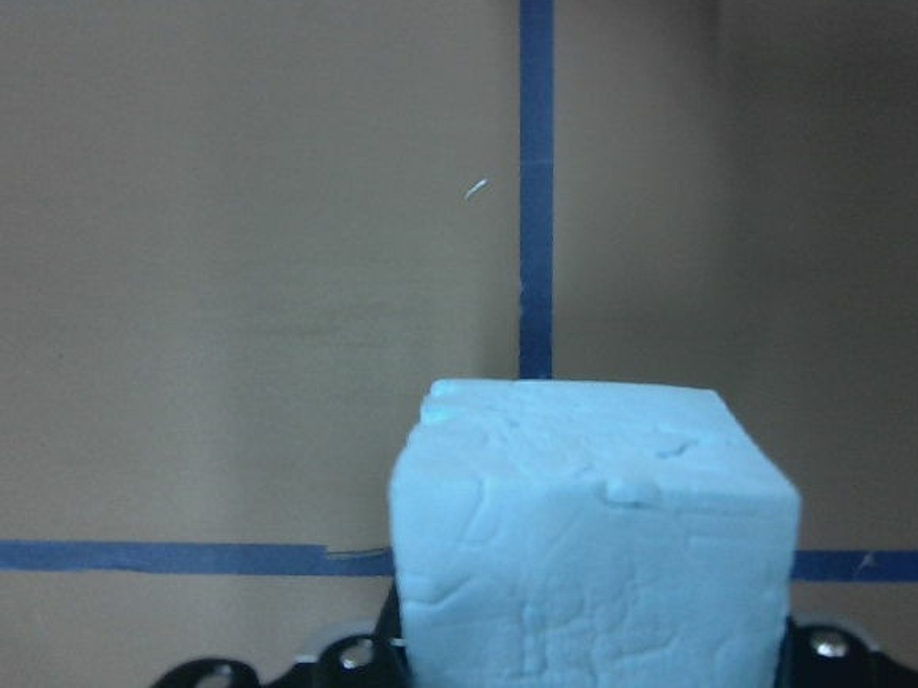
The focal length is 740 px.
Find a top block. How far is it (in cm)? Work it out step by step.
Position in the image: (593, 533)
Edges: (392, 534), (795, 534)
Size in the image = 795 - 392 = 403 px
Real size ≈ 5.6 cm
Depth = focal length · real size / size in the image = 740 · 5.6 / 403 = 10.3 cm
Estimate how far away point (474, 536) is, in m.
0.102
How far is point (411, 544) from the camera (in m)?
0.102
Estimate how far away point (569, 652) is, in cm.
10.7
